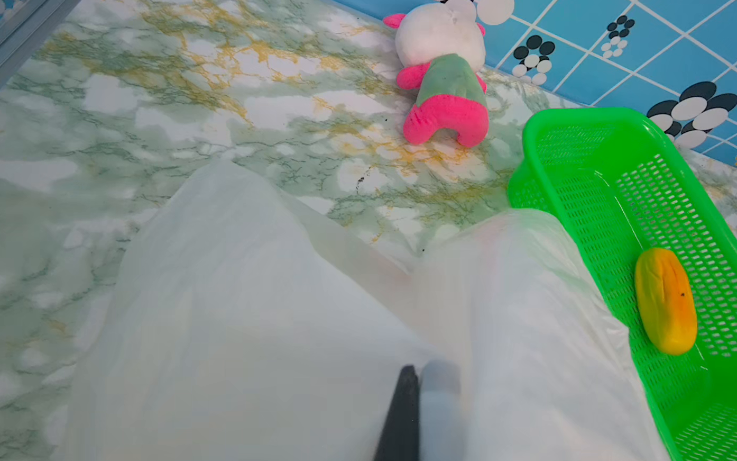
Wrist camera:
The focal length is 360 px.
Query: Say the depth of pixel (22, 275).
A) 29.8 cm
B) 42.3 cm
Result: A
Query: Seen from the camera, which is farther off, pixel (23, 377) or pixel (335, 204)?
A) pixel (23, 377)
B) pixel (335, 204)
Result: B
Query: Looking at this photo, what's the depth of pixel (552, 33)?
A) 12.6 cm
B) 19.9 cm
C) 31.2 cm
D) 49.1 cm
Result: D
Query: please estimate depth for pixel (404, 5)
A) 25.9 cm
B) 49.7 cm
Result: B
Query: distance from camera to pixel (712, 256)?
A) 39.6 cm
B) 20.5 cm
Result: A
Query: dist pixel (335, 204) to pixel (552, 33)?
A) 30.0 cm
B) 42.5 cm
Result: B
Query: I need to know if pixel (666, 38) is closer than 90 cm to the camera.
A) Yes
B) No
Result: A
